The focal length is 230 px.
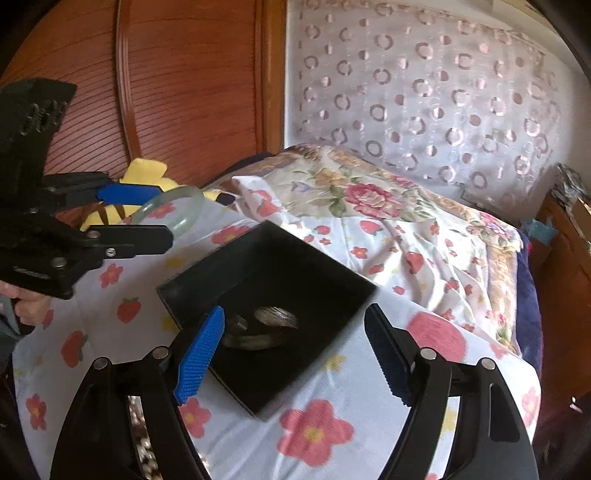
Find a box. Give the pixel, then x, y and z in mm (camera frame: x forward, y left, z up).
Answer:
[236, 266], at (218, 56, -17)

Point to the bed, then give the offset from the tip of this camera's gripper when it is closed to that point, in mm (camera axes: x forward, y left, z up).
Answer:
(425, 236), offset (582, -462, 80)

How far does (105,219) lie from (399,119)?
1904mm

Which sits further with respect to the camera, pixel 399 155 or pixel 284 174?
pixel 399 155

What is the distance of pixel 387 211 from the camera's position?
2.786 ft

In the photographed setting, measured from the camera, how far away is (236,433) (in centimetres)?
12.6

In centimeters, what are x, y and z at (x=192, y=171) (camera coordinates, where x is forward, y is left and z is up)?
(90.7, 45.7, 34.6)

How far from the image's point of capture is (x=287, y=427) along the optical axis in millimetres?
133

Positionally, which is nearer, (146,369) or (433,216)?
(146,369)

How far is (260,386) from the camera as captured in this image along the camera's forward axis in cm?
15.6

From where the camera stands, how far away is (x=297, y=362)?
0.566 ft

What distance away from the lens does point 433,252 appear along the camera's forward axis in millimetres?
650

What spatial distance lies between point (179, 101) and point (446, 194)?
1930 millimetres

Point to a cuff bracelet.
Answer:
(259, 327)

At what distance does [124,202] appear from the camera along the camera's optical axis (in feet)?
0.492

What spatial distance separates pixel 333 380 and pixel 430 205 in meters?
0.981

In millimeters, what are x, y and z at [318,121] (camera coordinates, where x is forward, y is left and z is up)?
(1848, -220, 1168)

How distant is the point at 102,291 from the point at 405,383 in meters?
0.327

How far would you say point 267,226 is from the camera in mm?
219

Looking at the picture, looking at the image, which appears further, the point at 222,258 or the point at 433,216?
the point at 433,216
